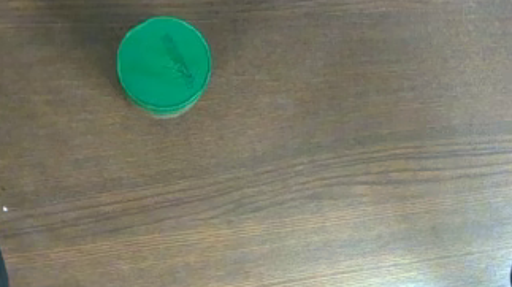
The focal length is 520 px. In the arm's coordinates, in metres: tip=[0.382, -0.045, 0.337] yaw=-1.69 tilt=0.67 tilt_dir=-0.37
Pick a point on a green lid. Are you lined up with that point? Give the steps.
Green lid: pixel (164, 59)
Where the gripper would land, going straight down: (182, 194)
Gap right in the picture ≈ -0.020 m
Gap up in the picture ≈ 0.096 m
Picture right, in the arm's axes = (cos(yaw), sin(yaw)) = (cos(-1.69), sin(-1.69)) = (-0.119, -0.993)
Picture up, in the arm's axes = (-sin(yaw), cos(yaw)) = (0.993, -0.119)
Move = gap right × picture right + gap up × picture up = -0.020 × (-0.119, -0.993) + 0.096 × (0.993, -0.119) = (0.098, 0.008) m
Goal = tip + move = (0.382, -0.045) + (0.098, 0.008) = (0.480, -0.037) m
Length of the move = √(0.098² + 0.008²) = 0.098 m
Lined up (within 0.02 m)? 0.098 ≥ 0.02, so no
